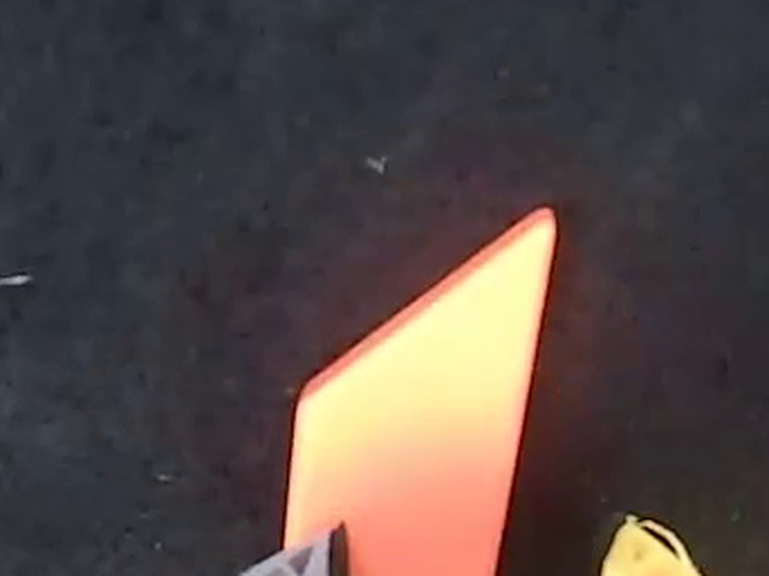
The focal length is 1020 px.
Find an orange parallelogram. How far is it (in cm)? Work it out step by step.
Location: (409, 426)
Edges: (294, 444), (509, 482)
Size in pixels = sqrt((509 - 294)^2 + (482 - 444)^2) = 218 px
Physical size: about 2.6 cm
Distance from the camera = focal length * physical size / size in pixels = 1020 * 2.6 / 218 = 12.2 cm
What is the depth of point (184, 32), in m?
0.10
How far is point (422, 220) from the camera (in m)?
0.11
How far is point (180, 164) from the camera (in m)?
0.11
